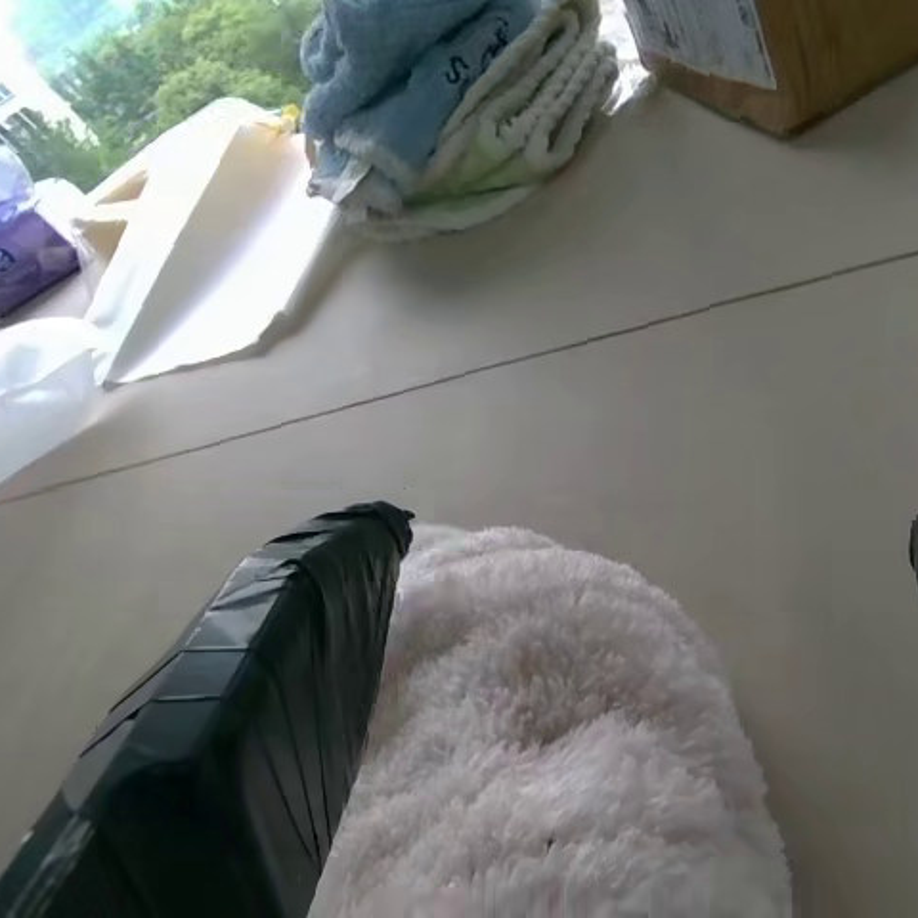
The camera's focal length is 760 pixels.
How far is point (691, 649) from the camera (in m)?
0.13
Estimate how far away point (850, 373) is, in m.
0.20
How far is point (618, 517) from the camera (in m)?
0.21
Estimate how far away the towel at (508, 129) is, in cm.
38.0
